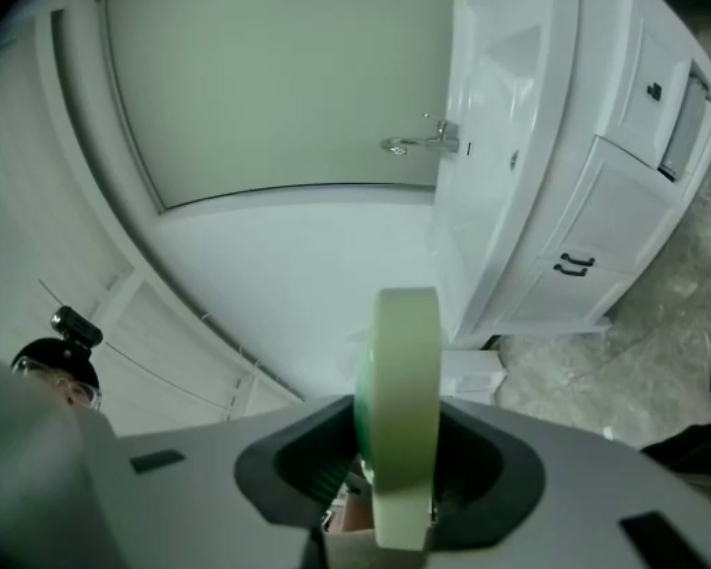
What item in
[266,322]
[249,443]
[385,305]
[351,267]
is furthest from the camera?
[266,322]

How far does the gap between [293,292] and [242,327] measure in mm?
889

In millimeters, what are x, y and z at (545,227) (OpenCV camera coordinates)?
(380, -123, 314)

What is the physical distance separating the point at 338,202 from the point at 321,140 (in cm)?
28.7

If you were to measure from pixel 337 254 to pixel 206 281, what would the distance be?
1090 millimetres

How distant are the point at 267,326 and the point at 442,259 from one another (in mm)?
1537

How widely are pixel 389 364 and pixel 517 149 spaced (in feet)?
2.284

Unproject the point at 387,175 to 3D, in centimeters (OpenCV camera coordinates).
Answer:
(13.4, -50.1, 88.2)

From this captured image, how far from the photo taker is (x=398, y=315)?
0.271ft

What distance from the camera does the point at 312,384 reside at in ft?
8.920

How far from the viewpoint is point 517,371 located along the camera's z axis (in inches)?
49.30

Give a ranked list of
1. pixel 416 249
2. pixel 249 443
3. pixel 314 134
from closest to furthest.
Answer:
1. pixel 249 443
2. pixel 314 134
3. pixel 416 249

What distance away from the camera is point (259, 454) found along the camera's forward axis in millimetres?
51

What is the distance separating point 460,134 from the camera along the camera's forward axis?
20.97 inches

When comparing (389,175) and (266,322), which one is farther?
(266,322)

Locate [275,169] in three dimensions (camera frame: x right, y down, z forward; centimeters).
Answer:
(-39.5, -55.2, 92.6)

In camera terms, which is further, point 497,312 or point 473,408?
point 497,312

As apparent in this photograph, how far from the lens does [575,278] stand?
38.4 centimetres

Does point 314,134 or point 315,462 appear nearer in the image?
point 315,462

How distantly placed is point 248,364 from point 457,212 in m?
2.652

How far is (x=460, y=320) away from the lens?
550mm

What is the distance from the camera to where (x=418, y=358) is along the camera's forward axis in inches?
2.89

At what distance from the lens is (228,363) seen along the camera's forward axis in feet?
7.565
